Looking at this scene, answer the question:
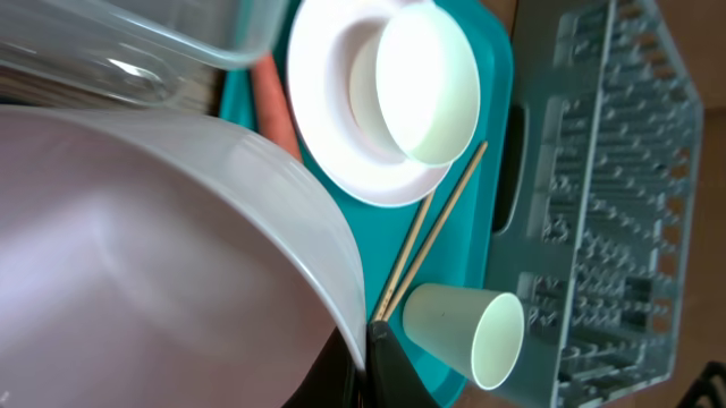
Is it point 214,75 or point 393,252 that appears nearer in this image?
point 214,75

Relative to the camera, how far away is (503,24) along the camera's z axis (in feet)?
1.396

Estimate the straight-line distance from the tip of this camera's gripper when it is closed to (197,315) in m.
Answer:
0.074

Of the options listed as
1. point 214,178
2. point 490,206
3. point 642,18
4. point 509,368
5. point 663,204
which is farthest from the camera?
point 663,204

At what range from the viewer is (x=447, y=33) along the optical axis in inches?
11.47

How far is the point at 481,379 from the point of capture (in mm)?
289

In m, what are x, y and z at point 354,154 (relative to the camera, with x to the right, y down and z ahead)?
(-0.007, -0.040, 0.290)

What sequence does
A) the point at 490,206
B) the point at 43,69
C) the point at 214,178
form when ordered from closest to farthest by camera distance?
the point at 214,178
the point at 43,69
the point at 490,206

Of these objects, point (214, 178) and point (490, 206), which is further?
point (490, 206)

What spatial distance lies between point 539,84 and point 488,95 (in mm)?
57

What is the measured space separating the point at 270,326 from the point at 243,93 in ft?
0.522

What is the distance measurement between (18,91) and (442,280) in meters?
0.345

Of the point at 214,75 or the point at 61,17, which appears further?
the point at 214,75

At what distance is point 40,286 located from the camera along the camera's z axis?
0.361 ft

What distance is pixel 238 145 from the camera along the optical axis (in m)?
0.090

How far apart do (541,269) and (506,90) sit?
0.198 m

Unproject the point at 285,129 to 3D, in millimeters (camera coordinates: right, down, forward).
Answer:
(-50, -48, 236)

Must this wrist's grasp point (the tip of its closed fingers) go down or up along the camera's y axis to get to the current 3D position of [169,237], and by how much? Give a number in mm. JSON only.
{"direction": "up", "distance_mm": 22}

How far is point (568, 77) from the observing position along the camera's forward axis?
0.384 meters

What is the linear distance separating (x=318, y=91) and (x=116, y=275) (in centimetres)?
18.3

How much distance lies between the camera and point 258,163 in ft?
0.289

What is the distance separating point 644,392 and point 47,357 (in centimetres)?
109.6

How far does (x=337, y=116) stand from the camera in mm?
278

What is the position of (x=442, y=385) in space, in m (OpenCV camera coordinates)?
(0.084, 0.192, 0.388)

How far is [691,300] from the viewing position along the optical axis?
80.6 cm

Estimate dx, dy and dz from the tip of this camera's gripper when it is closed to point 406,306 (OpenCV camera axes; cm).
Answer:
(4.0, 5.9, 24.0)

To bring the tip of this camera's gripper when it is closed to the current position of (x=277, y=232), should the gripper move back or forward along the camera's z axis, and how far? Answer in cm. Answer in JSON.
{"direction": "back", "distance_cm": 2.4}
